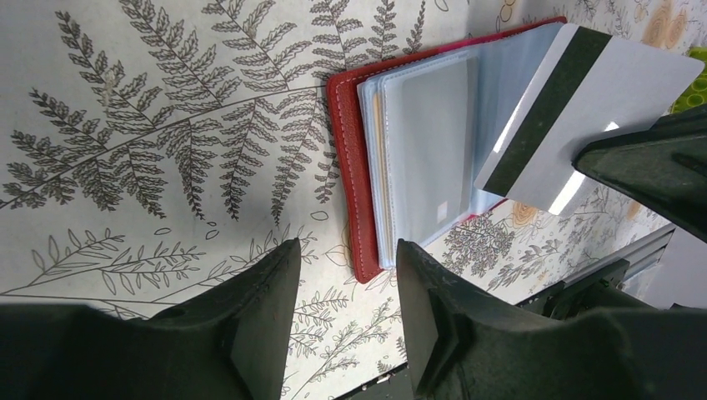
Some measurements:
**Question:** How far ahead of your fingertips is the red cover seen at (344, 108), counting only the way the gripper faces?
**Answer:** 36 millimeters

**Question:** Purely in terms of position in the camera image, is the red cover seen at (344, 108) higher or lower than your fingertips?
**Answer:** Higher

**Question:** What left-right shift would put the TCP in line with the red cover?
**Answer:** Left: 2 millimeters

